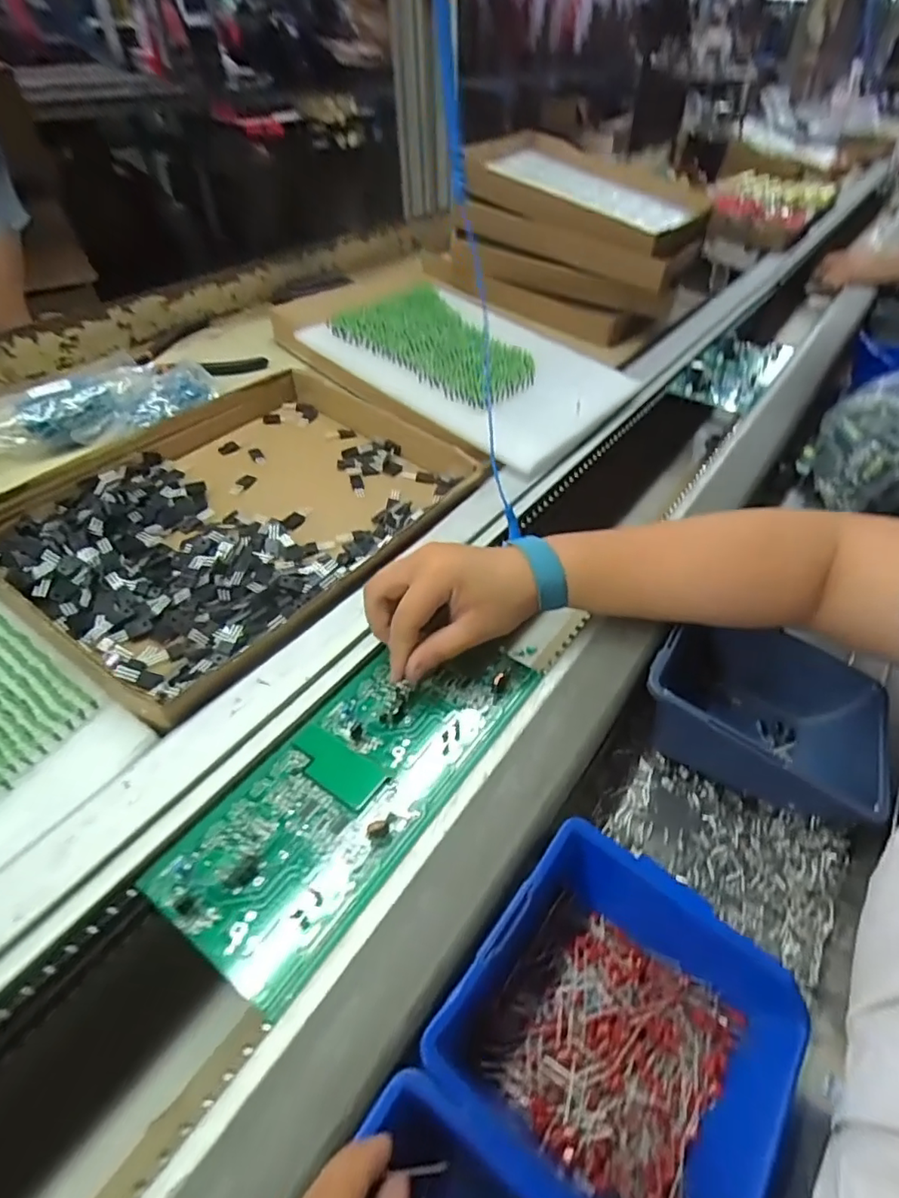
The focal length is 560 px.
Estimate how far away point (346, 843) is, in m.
0.31
